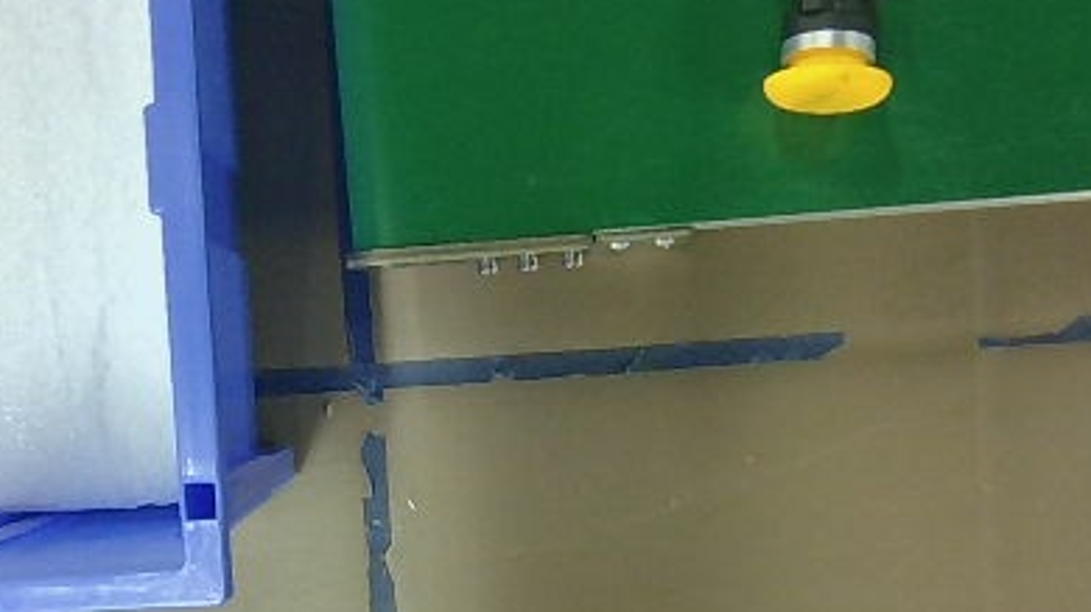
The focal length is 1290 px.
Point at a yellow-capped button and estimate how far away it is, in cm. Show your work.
Pixel: (835, 79)
Edges: (765, 81), (890, 81)
Size in the image = 890 - 765 = 125 px
Physical size ≈ 3.9 cm
Distance = focal length * physical size / size in the image = 1290 * 3.9 / 125 = 40.2 cm
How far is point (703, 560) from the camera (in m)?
0.501
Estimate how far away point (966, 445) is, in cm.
50.2
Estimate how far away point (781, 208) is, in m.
0.426
